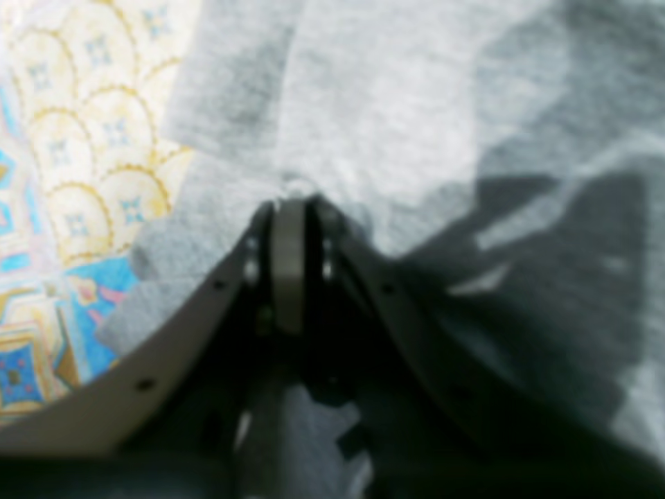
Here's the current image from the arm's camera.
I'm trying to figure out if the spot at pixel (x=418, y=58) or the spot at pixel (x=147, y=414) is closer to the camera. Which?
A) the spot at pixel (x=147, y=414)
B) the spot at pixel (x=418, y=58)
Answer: A
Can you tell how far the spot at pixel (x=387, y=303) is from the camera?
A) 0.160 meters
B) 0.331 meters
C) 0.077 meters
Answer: C
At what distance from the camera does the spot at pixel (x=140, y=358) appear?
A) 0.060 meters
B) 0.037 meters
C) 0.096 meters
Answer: A
